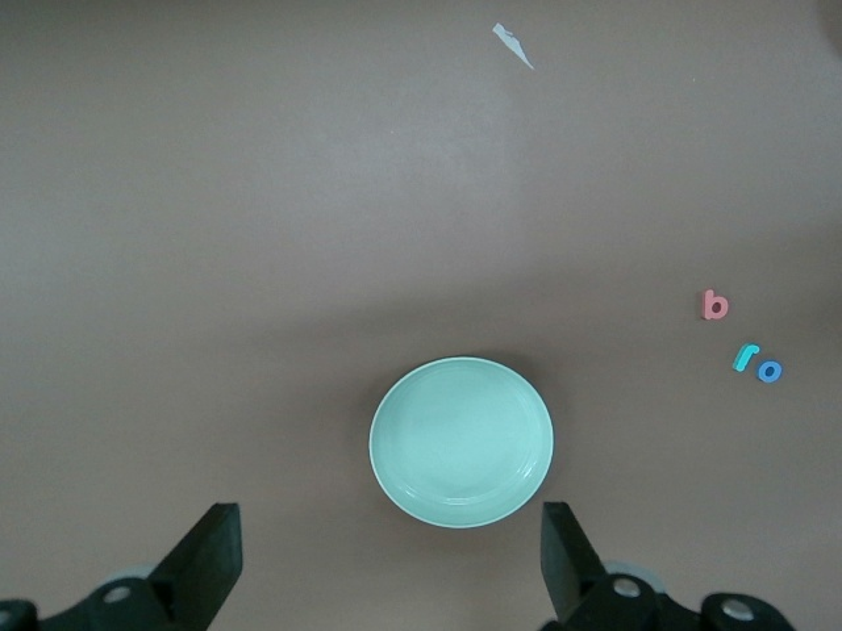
fingertip-to-green plate near (461,439) distance - 41cm.
